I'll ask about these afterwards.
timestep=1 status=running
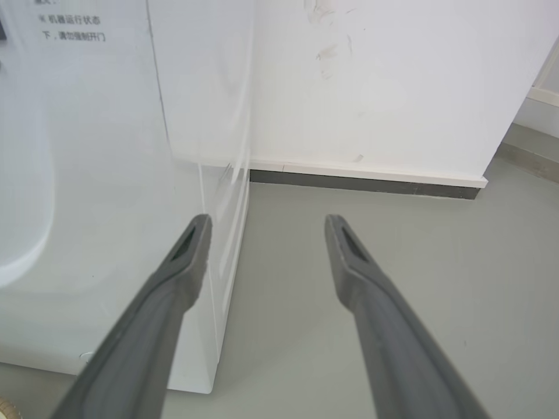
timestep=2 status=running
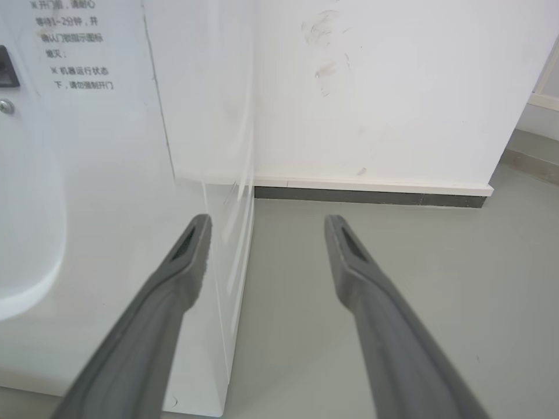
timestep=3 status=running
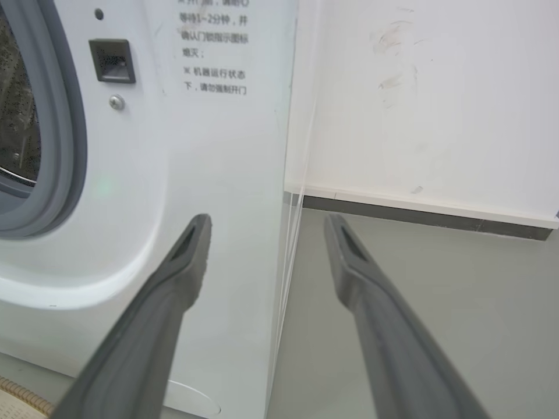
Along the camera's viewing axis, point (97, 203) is 21.4 centimeters out.
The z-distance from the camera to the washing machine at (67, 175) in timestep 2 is 16.1 centimeters.
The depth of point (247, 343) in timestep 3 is 25.4 centimeters.
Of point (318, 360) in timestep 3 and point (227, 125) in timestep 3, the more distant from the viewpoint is point (318, 360) in timestep 3.
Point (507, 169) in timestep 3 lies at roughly 72.0 centimeters from the camera.
